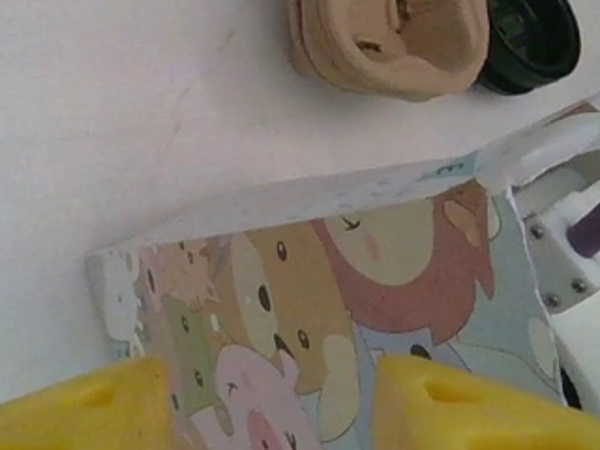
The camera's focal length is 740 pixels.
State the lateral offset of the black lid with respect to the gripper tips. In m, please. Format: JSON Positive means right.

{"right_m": 0.176}

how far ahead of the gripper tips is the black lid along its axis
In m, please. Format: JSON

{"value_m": 0.386}

